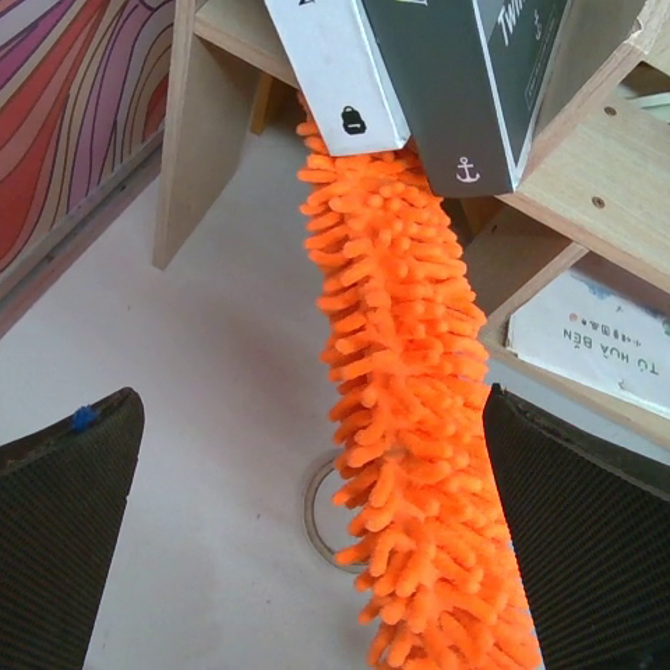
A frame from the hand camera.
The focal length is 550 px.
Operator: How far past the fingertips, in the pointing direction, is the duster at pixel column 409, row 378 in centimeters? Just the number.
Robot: 6.2
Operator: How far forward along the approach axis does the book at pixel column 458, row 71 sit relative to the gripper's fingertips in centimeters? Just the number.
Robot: 13.7
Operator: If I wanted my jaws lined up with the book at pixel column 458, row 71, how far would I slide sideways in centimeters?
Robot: 5.8 to the right
